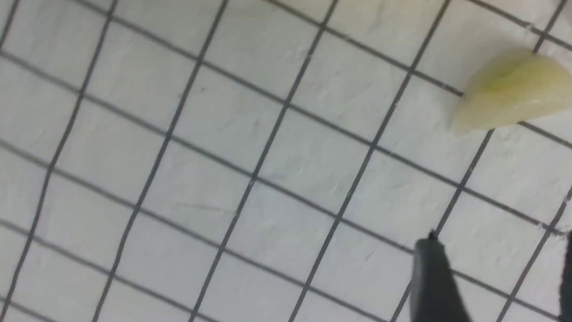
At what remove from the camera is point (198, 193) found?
25.3cm

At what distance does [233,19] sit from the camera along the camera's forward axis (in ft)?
0.785

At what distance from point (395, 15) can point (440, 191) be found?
0.292ft

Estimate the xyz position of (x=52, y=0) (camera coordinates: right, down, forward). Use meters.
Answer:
(-0.117, -0.081, 0.250)

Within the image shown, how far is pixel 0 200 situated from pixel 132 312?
0.303ft

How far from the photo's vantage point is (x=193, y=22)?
242mm

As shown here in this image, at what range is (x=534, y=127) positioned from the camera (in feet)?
0.746

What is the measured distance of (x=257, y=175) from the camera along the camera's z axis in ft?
0.814

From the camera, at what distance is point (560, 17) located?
219mm

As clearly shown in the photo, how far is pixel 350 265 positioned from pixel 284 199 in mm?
49

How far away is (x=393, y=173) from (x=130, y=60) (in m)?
0.144

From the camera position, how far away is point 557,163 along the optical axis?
228 millimetres

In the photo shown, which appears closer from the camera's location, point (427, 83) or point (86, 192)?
point (427, 83)

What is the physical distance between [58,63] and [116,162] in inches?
2.27

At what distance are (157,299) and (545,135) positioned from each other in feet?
0.711

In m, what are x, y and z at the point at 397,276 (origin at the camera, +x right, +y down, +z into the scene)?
(0.057, 0.060, 0.246)

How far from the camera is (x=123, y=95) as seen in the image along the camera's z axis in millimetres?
252

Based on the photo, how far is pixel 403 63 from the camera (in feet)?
0.759

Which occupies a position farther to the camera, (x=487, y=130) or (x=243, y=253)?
(x=243, y=253)

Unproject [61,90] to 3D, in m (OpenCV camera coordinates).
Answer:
(-0.115, -0.036, 0.256)
